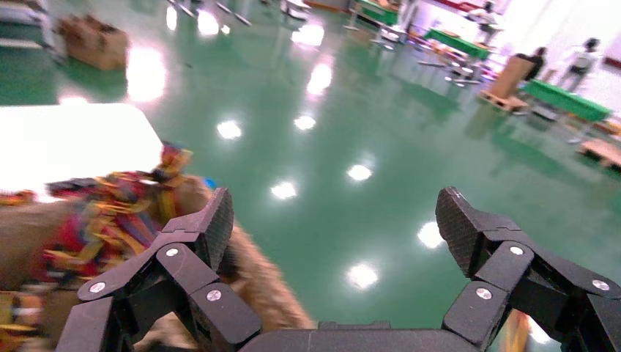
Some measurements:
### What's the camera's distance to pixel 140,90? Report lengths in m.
2.3 m

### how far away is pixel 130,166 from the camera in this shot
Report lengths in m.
0.8 m

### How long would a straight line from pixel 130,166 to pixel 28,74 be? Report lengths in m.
2.0 m

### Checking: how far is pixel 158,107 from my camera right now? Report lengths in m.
2.2 m

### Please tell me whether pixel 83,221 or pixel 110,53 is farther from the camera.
pixel 110,53

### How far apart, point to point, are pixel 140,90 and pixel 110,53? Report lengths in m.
0.4 m

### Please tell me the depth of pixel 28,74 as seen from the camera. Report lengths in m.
2.0 m

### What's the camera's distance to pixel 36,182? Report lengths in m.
0.6 m

